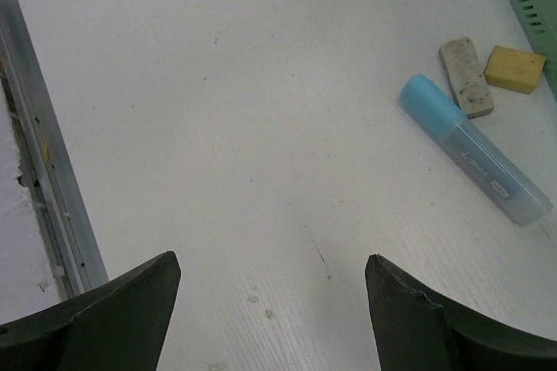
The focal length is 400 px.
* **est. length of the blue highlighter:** 0.116 meters.
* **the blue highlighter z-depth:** 0.243 meters.
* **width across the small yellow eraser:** 0.032 meters.
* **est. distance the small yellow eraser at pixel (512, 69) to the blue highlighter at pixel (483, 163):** 0.067 meters.
